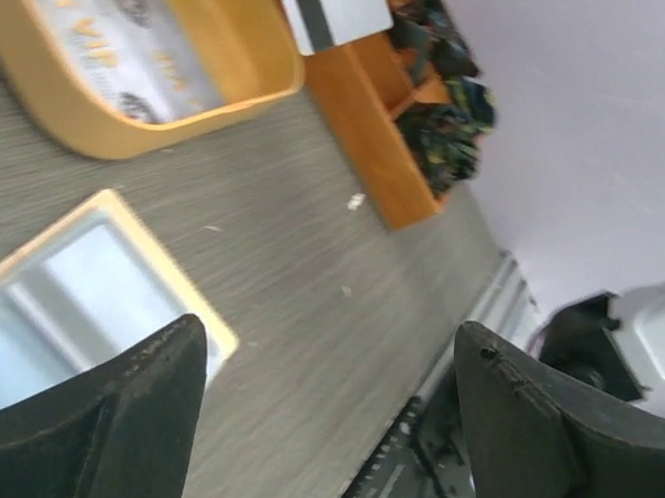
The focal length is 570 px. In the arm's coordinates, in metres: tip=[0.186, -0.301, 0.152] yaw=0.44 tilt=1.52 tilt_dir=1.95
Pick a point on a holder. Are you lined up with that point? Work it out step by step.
Holder: pixel (46, 317)
Where the gripper would land if lowered vertically: (61, 436)
Error right in the picture ≈ -0.023 m
Error up in the picture ≈ 0.041 m
Picture right, in the arm's axes = (cos(yaw), sin(yaw)) = (cos(0.44), sin(0.44)) = (0.905, 0.426)
Picture up, in the arm's axes = (-sin(yaw), cos(yaw)) = (-0.426, 0.905)
Move = error right × picture right + error up × picture up = -0.023 × (0.905, 0.426) + 0.041 × (-0.426, 0.905) = (-0.038, 0.027) m
New position = tip + move = (0.186, -0.301) + (-0.038, 0.027) = (0.148, -0.274) m
Length of the move = √((-0.038)² + 0.027²) = 0.047 m
Lined up (within 0.02 m)? 0.047 ≥ 0.02, so no
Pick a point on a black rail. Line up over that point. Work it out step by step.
Black rail: pixel (398, 496)
Where the gripper would land if lowered vertically: (61, 436)
Error right in the picture ≈ 0.235 m
Error up in the picture ≈ 0.020 m (measured parallel to the ground, though from here the point appears below the landing spot)
Picture right, in the arm's axes = (cos(yaw), sin(yaw)) = (cos(0.44), sin(0.44)) = (0.905, 0.426)
Picture up, in the arm's axes = (-sin(yaw), cos(yaw)) = (-0.426, 0.905)
Move = error right × picture right + error up × picture up = 0.235 × (0.905, 0.426) + 0.020 × (-0.426, 0.905) = (0.204, 0.118) m
New position = tip + move = (0.186, -0.301) + (0.204, 0.118) = (0.390, -0.183) m
Length of the move = √(0.204² + 0.118²) = 0.236 m
Lined up to begin with (within 0.02 m)? 0.236 ≥ 0.02, so no
